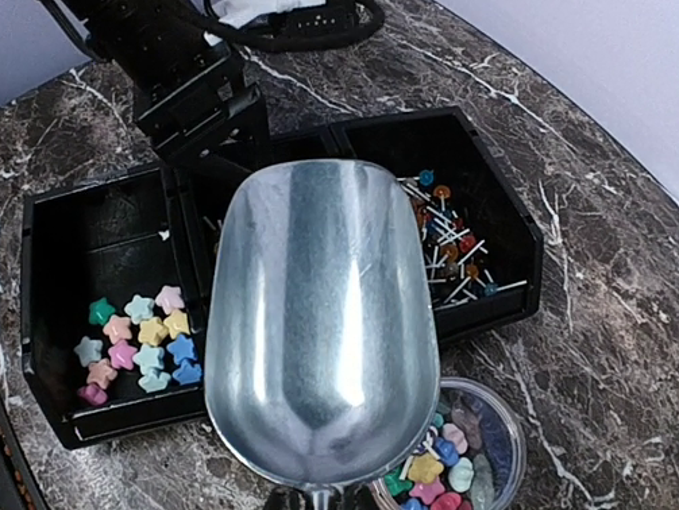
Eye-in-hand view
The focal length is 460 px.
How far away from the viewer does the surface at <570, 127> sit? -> Approximately 51.1 cm.
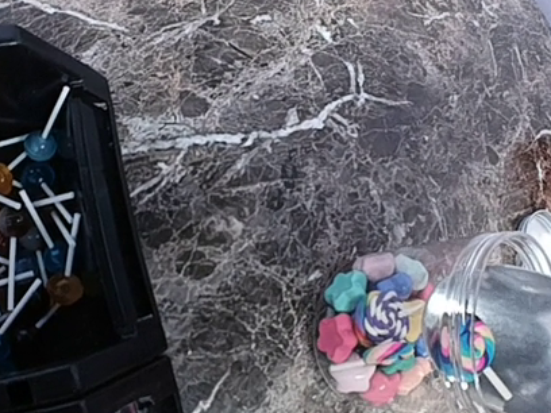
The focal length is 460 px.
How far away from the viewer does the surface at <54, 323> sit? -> Approximately 17.3 cm.
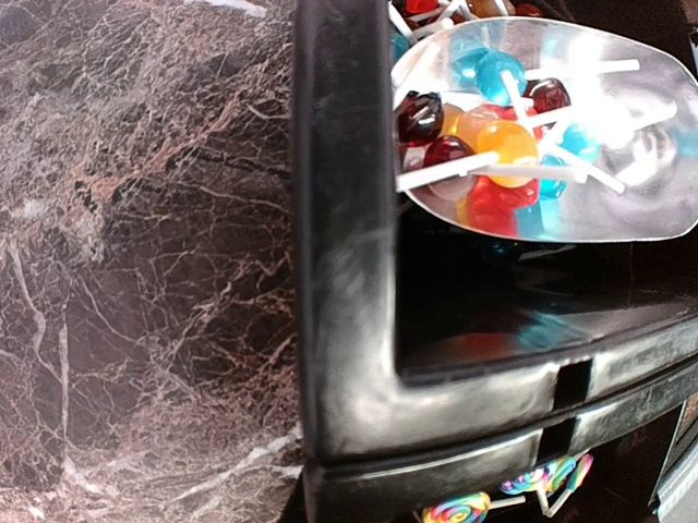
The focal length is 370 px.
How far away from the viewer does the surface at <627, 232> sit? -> Approximately 8.5 cm.
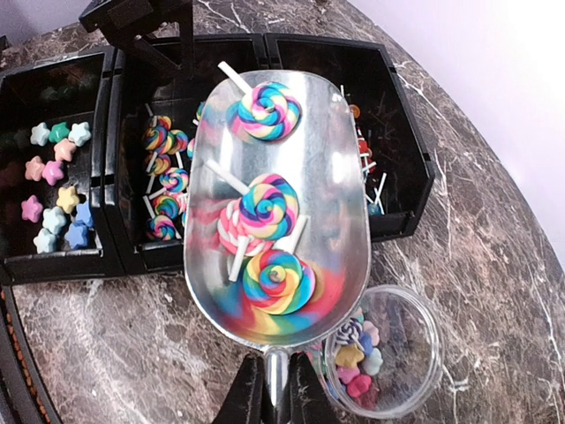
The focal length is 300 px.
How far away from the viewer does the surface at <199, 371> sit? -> Approximately 21.2 cm.
